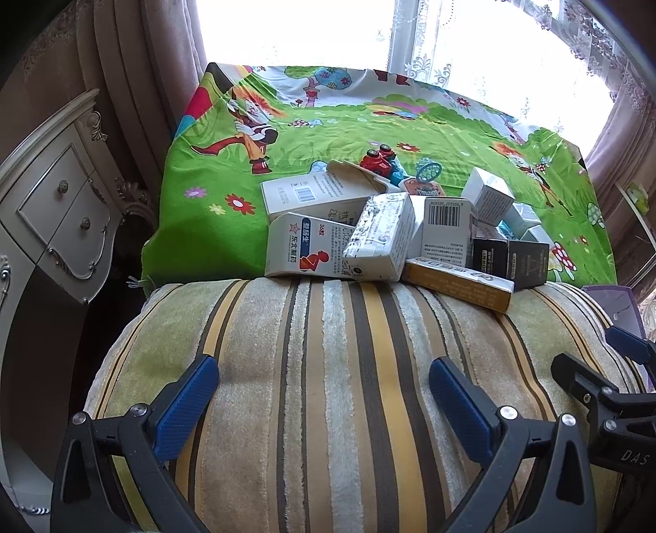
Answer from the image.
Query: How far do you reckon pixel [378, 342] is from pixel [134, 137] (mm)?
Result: 702 mm
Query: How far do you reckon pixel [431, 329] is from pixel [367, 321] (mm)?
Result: 36 mm
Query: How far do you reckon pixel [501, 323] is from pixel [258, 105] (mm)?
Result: 499 mm
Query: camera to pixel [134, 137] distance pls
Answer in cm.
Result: 41.7 cm
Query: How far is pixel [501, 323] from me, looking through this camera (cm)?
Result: 12.7 cm
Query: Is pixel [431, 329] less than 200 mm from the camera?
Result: yes
